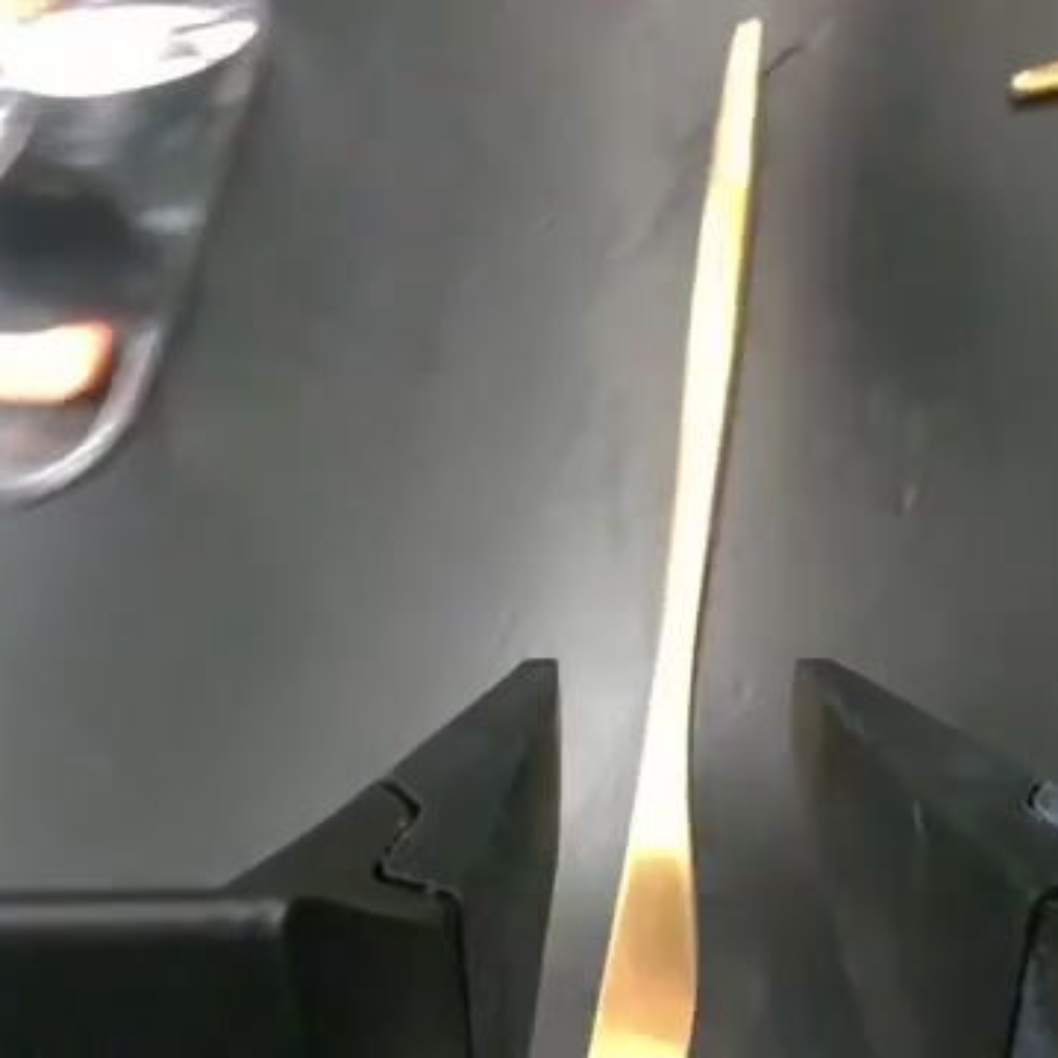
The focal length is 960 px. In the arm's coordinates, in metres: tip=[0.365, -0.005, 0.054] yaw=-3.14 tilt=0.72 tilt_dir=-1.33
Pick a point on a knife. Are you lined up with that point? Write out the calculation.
Knife: pixel (692, 559)
Spot straight below the gripper: (719, 759)
Offset right in the picture ≈ -0.003 m
Offset up in the picture ≈ 0.035 m
Picture right, in the arm's axes = (cos(yaw), sin(yaw)) = (cos(-3.14), sin(-3.14)) = (-1.000, -0.002)
Picture up, in the arm's axes = (-sin(yaw), cos(yaw)) = (0.002, -1.000)
Move = offset right × picture right + offset up × picture up = -0.003 × (-1.000, -0.002) + 0.035 × (0.002, -1.000) = (0.003, -0.035) m
Target = tip + move = (0.365, -0.005) + (0.003, -0.035) = (0.368, -0.040) m
Length of the move = √(0.003² + (-0.035)²) = 0.035 m
Lined up (within 0.02 m)? 0.035 ≥ 0.02, so no
